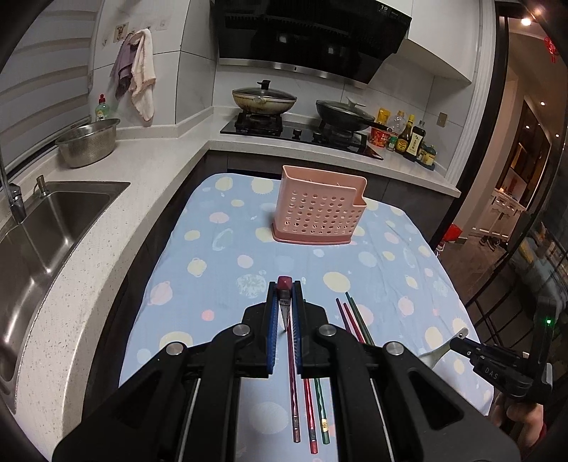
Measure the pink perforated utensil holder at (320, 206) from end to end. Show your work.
Physical size ≈ 15.6 cm
Endpoints: (314, 244), (326, 171)
Size in the image = √((326 - 314)² + (244 - 171)²) = 74 px
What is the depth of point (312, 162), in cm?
82.8
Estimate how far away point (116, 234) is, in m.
0.297
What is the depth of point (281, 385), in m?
0.233
